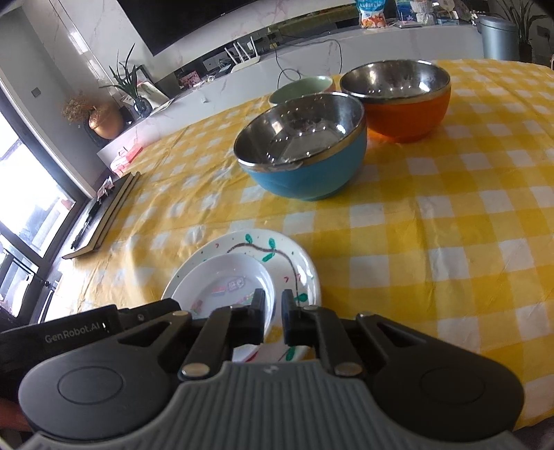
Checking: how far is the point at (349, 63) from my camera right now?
117.2cm
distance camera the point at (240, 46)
134.8cm
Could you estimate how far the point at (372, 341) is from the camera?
6.9cm
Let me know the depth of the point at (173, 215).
33.9cm
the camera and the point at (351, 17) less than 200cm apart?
Yes
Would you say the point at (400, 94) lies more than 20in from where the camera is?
No
